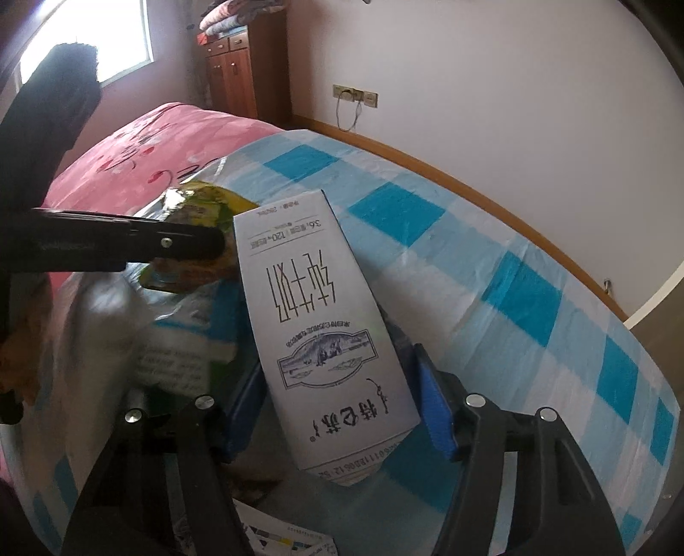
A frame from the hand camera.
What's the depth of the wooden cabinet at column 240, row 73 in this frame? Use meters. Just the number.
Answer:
1.331
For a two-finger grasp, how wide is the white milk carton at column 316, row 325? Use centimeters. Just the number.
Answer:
5.2
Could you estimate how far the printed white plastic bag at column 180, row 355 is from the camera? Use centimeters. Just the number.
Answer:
9.7
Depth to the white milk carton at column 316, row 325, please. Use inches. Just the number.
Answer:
4.1
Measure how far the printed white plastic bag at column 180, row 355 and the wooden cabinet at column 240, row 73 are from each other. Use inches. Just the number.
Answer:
82.1
